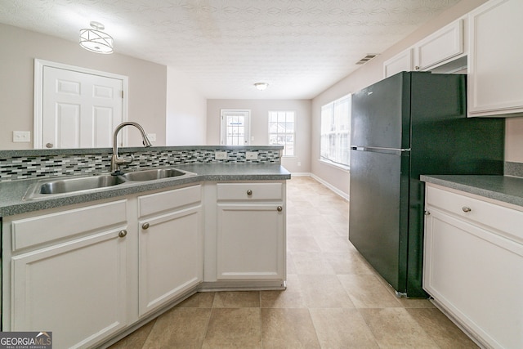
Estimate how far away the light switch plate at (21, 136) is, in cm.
318.8
